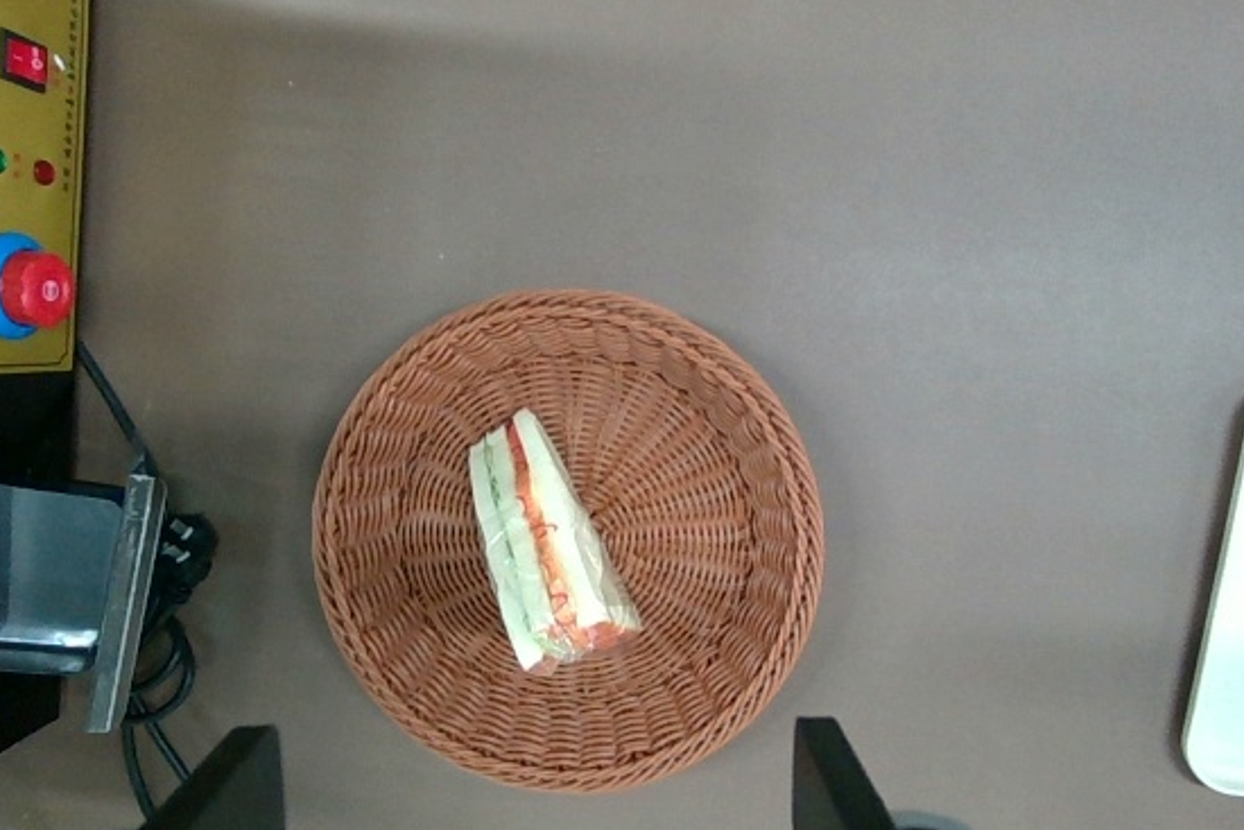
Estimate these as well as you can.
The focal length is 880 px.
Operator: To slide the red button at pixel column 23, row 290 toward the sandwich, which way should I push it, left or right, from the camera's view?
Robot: right
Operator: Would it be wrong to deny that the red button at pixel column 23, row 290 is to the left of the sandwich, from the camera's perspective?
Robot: yes
